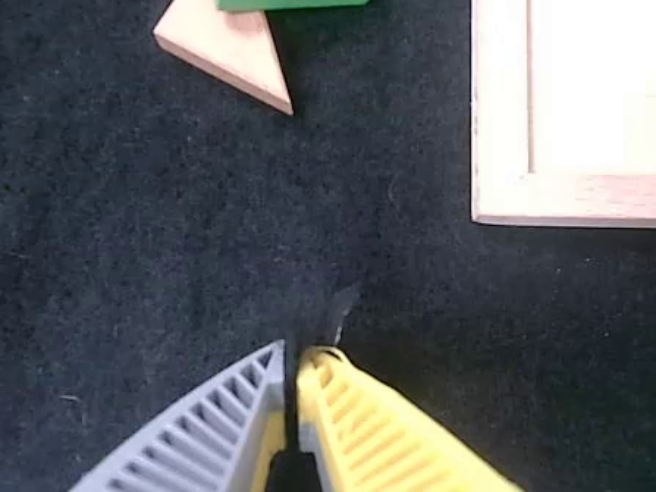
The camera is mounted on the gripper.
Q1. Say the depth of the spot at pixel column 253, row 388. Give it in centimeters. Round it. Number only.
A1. 11

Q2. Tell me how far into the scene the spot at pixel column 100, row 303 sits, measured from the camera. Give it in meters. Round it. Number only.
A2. 0.14

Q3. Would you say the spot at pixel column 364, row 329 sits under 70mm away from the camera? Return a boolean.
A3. false

